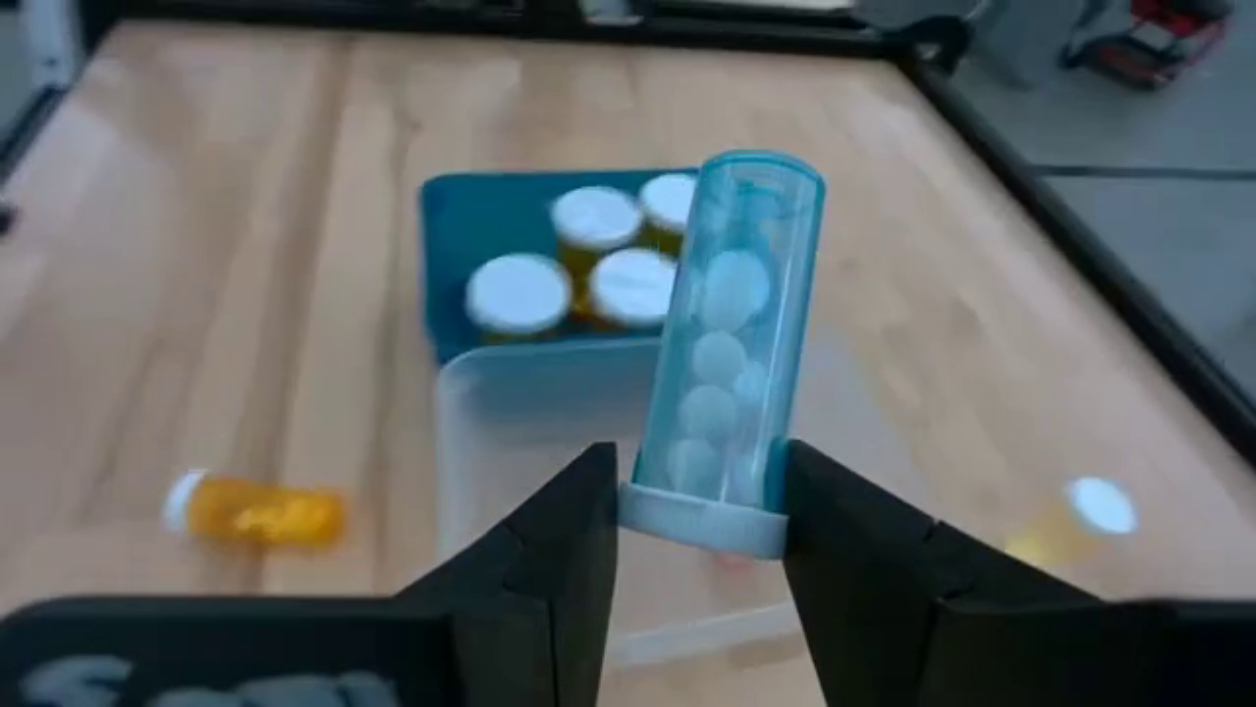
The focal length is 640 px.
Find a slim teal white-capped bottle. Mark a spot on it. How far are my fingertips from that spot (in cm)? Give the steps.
Where the fingertips would meet: pixel (692, 463), depth ≈ 10.9 cm
Slim teal white-capped bottle: pixel (699, 499), depth ≈ 9.0 cm
Ahead = object depth − fingertip depth = 9.0 − 10.9 = -1.9 cm
Right of the fingertips ≈ -0.1 cm
Down from the fingertips ≈ 0.2 cm
Straight-line distance = √(ahead² + right² + down²) = √((-1.9)² + (-0.1)² + 0.2²) = 1.9 cm
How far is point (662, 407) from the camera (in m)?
0.099
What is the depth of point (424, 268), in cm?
29.4
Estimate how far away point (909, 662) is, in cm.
6.2
